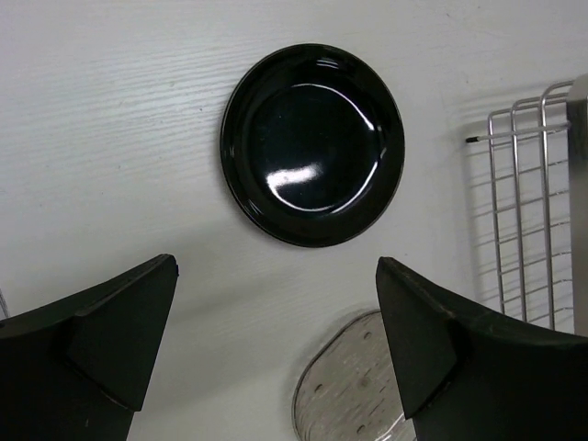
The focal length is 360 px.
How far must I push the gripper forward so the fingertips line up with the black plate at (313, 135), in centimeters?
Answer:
14.9 centimeters
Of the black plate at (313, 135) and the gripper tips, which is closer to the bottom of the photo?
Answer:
The gripper tips
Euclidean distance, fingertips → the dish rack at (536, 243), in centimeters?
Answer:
36.1 centimeters
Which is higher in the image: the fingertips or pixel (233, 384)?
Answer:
The fingertips
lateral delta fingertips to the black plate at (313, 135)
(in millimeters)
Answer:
Right by 25 millimeters
